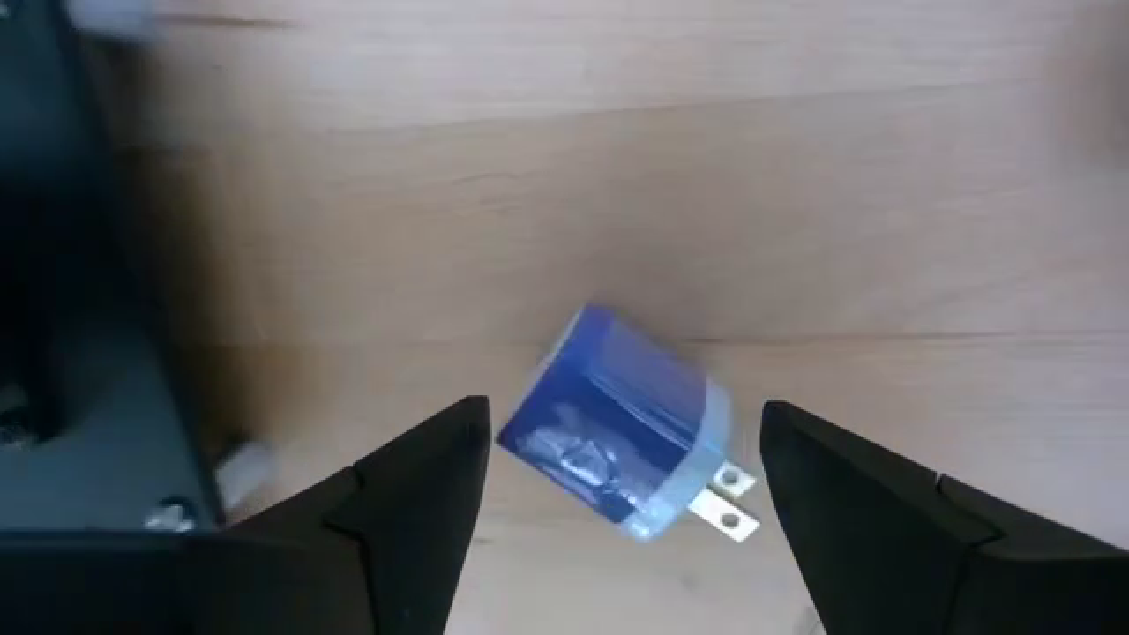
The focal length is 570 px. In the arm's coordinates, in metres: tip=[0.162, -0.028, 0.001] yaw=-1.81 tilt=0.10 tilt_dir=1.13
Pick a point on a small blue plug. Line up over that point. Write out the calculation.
Small blue plug: pixel (613, 420)
Where the gripper would land: (622, 422)
Gap right in the image ≈ -0.002 m
Gap up in the image ≈ 0.007 m
Image right, in the arm's axes = (cos(yaw), sin(yaw)) = (cos(-1.81), sin(-1.81)) = (-0.237, -0.972)
Image up, in the arm's axes = (-sin(yaw), cos(yaw)) = (0.972, -0.237)
Move = gap right × image right + gap up × image up = -0.002 × (-0.237, -0.972) + 0.007 × (0.972, -0.237) = (0.007, 0.000) m
Target = tip + move = (0.162, -0.028) + (0.007, 0.000) = (0.169, -0.028) m
Length of the move = √(0.007² + 0.000²) = 0.007 m
Lined up to begin with (within 0.02 m)? 0.007 < 0.02, so yes
